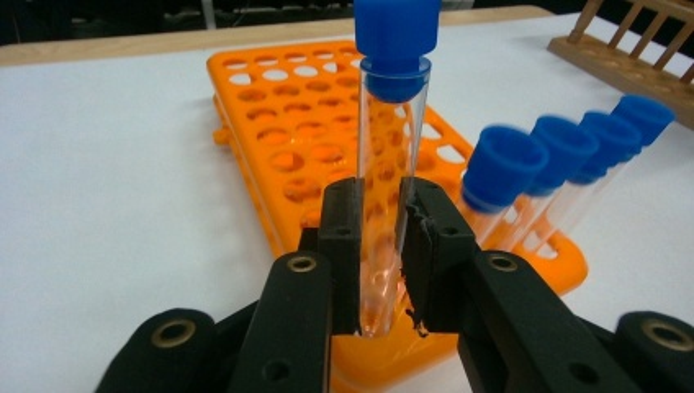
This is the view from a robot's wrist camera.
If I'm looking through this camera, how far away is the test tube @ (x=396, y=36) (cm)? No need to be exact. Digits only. 6
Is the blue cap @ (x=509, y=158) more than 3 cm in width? No
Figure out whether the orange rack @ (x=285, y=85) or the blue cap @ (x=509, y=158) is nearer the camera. blue cap
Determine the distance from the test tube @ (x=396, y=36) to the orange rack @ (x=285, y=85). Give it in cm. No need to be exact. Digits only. 19
